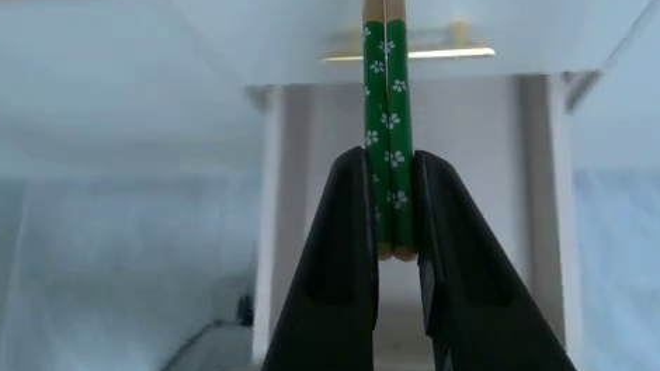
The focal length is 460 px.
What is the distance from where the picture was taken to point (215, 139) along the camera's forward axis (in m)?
0.766

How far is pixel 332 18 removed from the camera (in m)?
0.399

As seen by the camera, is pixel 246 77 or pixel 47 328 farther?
pixel 47 328

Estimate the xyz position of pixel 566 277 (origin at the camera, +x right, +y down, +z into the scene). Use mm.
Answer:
(252, 98, 477)

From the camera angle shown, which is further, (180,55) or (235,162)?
(235,162)

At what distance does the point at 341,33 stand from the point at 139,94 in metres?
0.301

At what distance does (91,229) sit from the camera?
3.926 ft

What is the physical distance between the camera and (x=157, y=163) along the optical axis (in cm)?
94.8

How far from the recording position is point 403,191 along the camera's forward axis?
12.0 cm

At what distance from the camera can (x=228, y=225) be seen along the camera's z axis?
1.119 metres

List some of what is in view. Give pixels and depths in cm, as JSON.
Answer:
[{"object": "open drawer", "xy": [472, 137], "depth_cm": 65.3}]

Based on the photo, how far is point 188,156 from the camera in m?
0.875

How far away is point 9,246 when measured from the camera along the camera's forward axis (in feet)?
3.941

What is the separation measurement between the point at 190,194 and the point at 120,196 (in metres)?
0.192

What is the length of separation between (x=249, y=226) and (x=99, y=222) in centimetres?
40.1

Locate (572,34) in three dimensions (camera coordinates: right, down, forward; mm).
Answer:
(223, -140, 408)

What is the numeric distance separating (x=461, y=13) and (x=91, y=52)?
0.367m

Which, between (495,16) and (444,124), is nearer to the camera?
(495,16)
